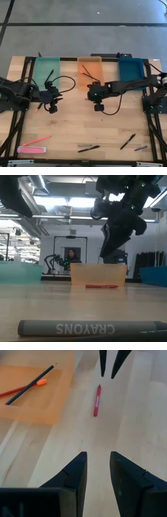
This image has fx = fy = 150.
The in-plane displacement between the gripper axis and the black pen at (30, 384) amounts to 14.8 cm to the left and 4.7 cm up.
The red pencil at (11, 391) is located 35.3 cm from the end effector's fingertips.
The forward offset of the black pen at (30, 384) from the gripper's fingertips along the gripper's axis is 29.9 cm.
